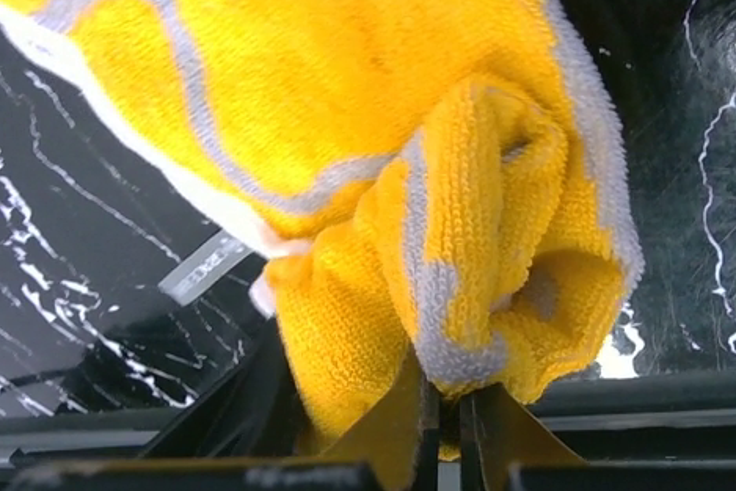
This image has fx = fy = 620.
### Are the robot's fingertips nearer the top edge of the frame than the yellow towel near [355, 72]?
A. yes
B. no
B

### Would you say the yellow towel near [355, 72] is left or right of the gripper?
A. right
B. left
B

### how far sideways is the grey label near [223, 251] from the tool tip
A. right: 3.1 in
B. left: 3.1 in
B

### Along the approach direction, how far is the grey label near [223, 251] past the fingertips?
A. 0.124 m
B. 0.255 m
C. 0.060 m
C

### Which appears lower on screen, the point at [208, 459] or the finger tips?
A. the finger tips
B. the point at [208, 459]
B

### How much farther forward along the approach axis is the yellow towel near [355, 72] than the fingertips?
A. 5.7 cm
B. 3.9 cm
B

